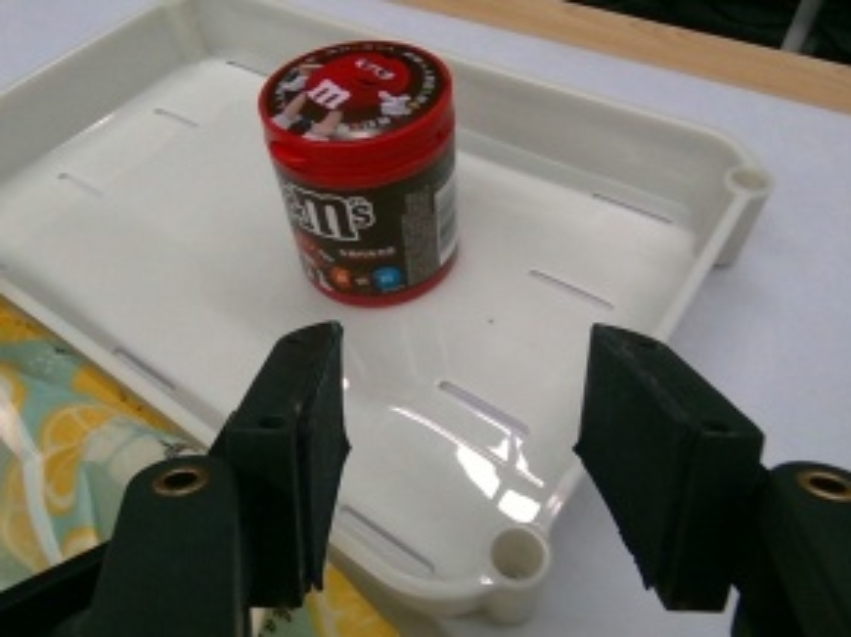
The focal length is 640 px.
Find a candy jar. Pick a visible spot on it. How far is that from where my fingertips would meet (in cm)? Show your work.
Where the fingertips would meet: at (460, 389), depth ≈ 11.2 cm
Candy jar: at (365, 168), depth ≈ 19.6 cm
Forward = object depth - fingertip depth = 19.6 - 11.2 = 8.4 cm
Right of the fingertips ≈ -2.2 cm
Down from the fingertips ≈ -6.3 cm
Total distance = sqrt(forward^2 + right^2 + down^2) = sqrt(8.4^2 + (-2.2)^2 + (-6.3)^2) = 10.7 cm
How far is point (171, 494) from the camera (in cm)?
6.8
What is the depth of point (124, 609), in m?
0.05
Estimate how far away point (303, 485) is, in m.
0.08
